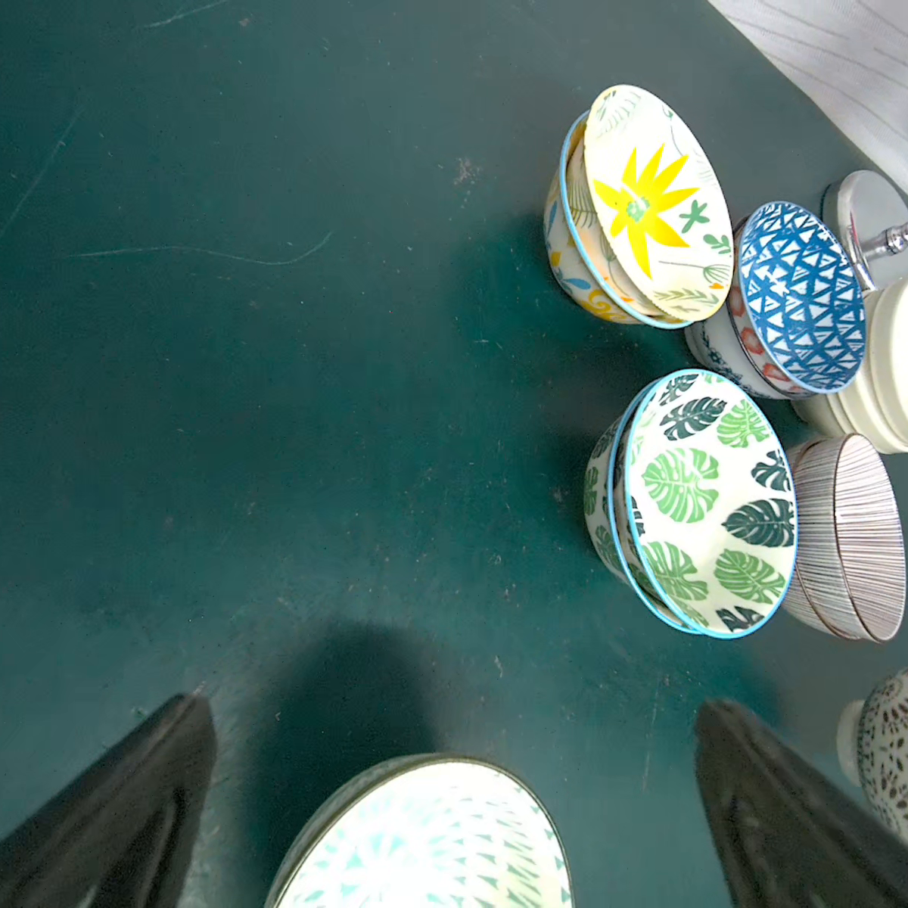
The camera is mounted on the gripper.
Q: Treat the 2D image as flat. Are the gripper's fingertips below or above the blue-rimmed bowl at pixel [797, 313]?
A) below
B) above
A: A
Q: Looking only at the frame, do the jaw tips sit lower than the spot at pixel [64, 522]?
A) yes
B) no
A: A
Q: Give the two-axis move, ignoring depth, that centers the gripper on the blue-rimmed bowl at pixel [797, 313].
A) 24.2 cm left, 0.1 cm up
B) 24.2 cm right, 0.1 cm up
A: B
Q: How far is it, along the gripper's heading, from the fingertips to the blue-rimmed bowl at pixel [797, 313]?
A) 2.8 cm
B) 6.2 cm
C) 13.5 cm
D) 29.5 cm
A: D
